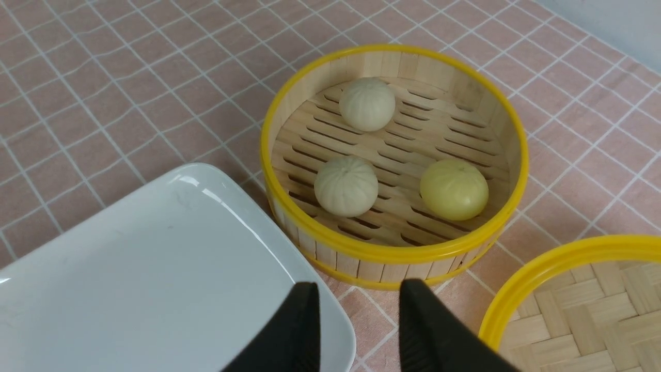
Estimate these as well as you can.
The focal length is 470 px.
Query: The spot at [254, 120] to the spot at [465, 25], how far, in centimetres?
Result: 29.2 centimetres
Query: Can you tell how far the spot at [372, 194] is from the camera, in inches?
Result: 14.9 inches
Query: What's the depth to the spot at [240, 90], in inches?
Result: 20.3 inches
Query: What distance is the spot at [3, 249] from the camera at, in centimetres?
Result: 40.6 centimetres
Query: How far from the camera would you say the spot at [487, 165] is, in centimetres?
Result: 42.5 centimetres
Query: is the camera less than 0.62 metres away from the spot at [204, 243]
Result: Yes
